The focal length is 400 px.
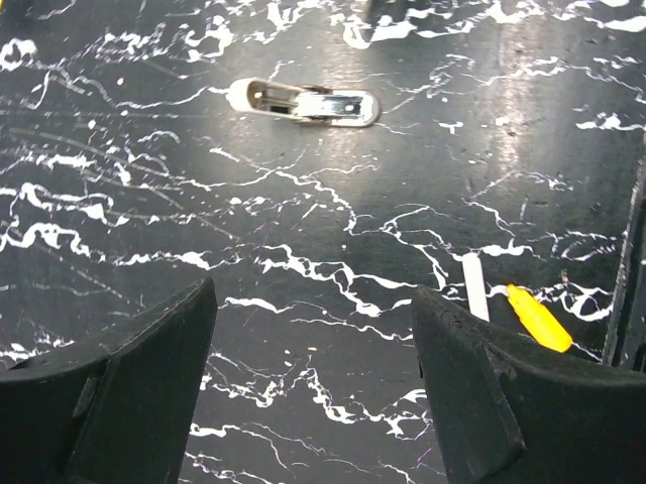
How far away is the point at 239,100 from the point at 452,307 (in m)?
0.199

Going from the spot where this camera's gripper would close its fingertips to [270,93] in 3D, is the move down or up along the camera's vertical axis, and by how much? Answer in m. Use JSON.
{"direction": "up", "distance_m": 0.121}

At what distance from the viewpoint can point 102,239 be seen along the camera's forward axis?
379 millimetres

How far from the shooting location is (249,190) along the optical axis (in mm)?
339

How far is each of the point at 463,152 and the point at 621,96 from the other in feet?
0.356

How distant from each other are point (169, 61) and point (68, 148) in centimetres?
13.2

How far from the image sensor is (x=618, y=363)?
0.997ft

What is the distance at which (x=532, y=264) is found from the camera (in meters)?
0.303

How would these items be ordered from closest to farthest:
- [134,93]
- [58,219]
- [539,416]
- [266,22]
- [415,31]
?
[539,416] < [415,31] < [266,22] < [134,93] < [58,219]

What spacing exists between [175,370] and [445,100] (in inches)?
10.66

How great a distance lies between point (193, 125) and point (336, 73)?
129mm

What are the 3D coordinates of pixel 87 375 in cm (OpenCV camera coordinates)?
(-4.0, 2.3, 6.8)

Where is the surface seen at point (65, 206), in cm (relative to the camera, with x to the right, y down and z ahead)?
(-24.3, -3.7, 38.0)

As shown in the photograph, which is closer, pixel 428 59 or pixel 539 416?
pixel 539 416

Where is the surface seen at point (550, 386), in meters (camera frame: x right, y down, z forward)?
(0.036, 0.022, 0.061)

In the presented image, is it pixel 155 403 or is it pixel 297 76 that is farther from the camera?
pixel 297 76

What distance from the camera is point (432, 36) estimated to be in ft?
0.944

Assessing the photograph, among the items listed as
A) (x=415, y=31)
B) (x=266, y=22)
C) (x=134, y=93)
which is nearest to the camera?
(x=415, y=31)

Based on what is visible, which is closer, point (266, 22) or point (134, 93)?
point (266, 22)

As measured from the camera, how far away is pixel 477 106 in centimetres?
29.0

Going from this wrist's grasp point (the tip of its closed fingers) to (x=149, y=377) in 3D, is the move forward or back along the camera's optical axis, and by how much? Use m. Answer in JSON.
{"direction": "back", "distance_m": 0.057}

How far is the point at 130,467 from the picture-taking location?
0.084m

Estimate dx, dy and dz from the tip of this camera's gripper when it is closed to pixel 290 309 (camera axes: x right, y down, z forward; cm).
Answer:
(-2.1, 3.8, 20.3)

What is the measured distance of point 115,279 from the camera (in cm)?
38.4

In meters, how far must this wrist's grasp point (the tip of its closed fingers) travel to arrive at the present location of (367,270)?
0.187

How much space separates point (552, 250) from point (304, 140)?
0.691ft

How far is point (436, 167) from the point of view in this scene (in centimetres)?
30.4
